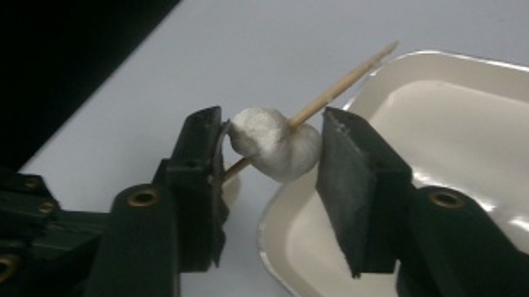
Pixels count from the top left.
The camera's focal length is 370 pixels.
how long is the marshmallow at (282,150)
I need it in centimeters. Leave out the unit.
2.5
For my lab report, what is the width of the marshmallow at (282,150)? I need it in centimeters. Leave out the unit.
1.5
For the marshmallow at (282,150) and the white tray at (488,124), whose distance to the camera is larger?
white tray
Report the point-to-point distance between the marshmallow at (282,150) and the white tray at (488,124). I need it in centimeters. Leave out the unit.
14.6
